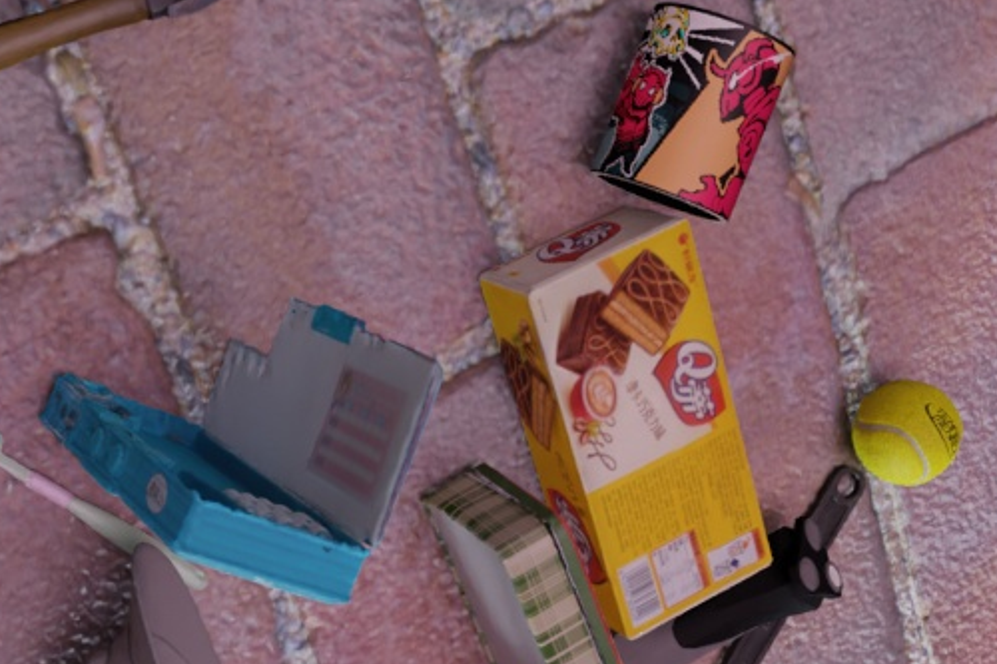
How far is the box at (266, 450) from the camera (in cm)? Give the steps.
Edges: (55, 376), (391, 511)
True size ~ 17.3 cm
Size in pixels = sqrt((391 - 55)**2 + (511 - 376)**2) = 362 px
Focal length ~ 1830 px
Distance = focal length * true size / size in pixels = 1830 * 17.3 / 362 = 87.5 cm
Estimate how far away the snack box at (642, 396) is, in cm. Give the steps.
Edges: (576, 226), (686, 612)
True size ~ 23.4 cm
Size in pixels = sqrt((686 - 576)**2 + (612 - 226)**2) = 401 px
Distance = focal length * true size / size in pixels = 1830 * 23.4 / 401 = 106.8 cm
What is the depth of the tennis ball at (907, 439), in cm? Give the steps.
Edges: (849, 431), (964, 431)
True size ~ 7.2 cm
Size in pixels = 964 - 849 = 115 px
Distance = focal length * true size / size in pixels = 1830 * 7.2 / 115 = 114.6 cm
